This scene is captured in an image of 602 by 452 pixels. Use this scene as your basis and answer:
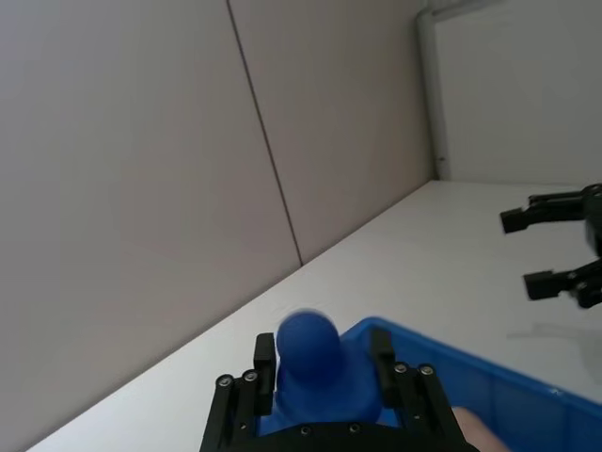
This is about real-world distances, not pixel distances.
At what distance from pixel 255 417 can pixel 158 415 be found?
1.020ft

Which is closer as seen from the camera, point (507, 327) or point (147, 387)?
point (507, 327)

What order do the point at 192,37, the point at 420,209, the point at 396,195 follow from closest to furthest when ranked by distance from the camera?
1. the point at 192,37
2. the point at 420,209
3. the point at 396,195

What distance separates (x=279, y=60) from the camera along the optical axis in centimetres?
55.5

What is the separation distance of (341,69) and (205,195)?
330mm

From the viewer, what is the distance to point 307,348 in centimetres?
15.4

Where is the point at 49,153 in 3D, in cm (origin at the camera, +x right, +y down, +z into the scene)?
(-26.3, -6.9, 38.1)

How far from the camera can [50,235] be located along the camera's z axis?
38.9 centimetres

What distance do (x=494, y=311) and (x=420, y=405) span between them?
0.32 meters

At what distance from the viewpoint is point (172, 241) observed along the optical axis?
18.82 inches

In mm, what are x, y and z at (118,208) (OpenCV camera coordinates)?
(-214, -14, 431)

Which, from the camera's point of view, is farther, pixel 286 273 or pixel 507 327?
pixel 286 273

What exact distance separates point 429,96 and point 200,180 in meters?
0.54

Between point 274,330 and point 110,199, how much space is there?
25.4cm

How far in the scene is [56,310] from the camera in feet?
1.31

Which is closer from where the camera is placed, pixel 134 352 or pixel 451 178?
pixel 134 352

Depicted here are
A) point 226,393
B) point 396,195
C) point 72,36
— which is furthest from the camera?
point 396,195

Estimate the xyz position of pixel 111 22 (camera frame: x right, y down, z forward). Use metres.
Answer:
(-0.211, -0.219, 0.405)

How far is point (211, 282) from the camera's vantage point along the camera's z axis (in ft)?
1.71

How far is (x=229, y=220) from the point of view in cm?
53.1

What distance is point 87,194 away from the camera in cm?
40.7

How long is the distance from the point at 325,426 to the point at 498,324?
33.5cm

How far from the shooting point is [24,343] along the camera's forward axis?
1.256 ft
